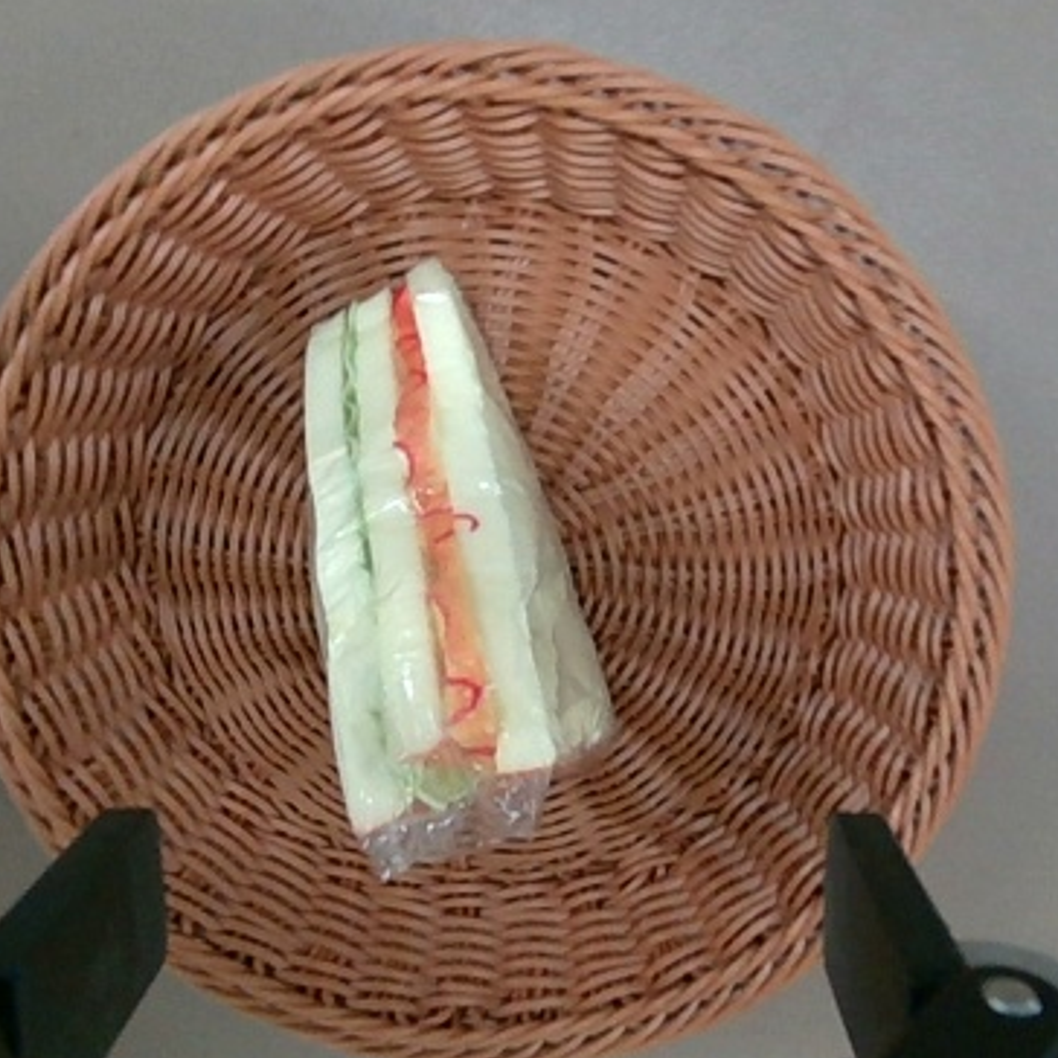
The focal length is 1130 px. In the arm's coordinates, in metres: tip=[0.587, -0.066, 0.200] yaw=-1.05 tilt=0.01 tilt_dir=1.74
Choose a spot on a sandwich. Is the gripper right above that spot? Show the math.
Sandwich: at (440, 574)
Spot straight below the gripper: (533, 644)
Error right in the image ≈ -0.022 m
Error up in the image ≈ 0.012 m
Image right, in the arm's axes = (cos(yaw), sin(yaw)) = (cos(-1.05), sin(-1.05)) = (0.498, -0.867)
Image up, in the arm's axes = (-sin(yaw), cos(yaw)) = (0.867, 0.498)
Move = error right × image right + error up × image up = -0.022 × (0.498, -0.867) + 0.012 × (0.867, 0.498) = (-0.001, 0.025) m
Target = tip + move = (0.587, -0.066) + (-0.001, 0.025) = (0.586, -0.041) m
Distance to move = √((-0.001)² + 0.025²) = 0.025 m
Lined up (within 0.02 m)? 0.025 ≥ 0.02, so no
